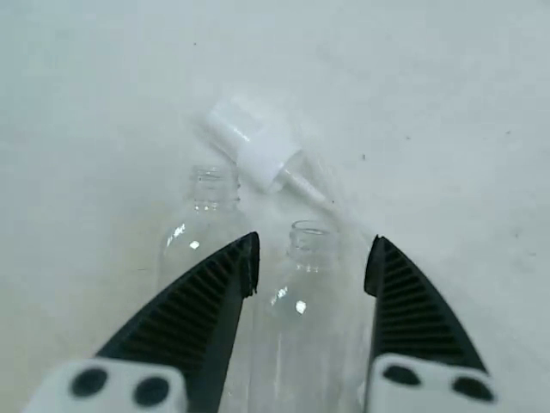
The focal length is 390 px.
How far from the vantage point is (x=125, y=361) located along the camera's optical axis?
8.1 centimetres

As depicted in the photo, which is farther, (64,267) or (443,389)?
(64,267)

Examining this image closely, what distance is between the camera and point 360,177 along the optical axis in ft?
0.503

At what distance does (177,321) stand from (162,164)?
9.1 centimetres

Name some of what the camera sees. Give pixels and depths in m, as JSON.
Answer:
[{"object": "worktop", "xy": [430, 85], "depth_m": 0.144}]

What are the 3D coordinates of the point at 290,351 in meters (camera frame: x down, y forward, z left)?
(0.064, 0.172, -0.004)

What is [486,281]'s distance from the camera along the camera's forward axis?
0.151 meters

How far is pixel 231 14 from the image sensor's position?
15.3 centimetres

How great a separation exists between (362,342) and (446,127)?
0.092 metres

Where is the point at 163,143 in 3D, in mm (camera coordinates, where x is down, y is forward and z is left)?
(-27, 167, 51)

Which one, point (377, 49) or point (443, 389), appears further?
point (377, 49)

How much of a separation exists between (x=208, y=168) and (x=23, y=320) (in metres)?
0.136

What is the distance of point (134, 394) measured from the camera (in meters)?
0.070

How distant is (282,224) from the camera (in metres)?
0.162

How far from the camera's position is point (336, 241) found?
0.521ft

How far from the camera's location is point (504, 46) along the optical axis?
13.6 cm
